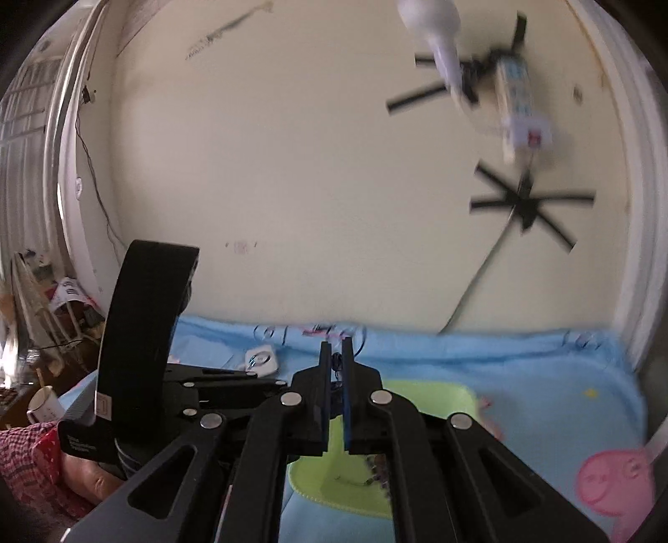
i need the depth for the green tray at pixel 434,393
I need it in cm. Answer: Somewhere near 27.5 centimetres.
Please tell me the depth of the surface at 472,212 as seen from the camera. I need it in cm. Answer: I'd say 32.5 centimetres.
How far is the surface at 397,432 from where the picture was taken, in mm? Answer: Looks like 60 millimetres.
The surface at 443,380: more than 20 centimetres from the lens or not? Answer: Yep.
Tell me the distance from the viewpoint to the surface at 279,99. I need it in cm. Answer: Its depth is about 34.6 centimetres.
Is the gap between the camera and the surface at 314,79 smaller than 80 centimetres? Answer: Yep.
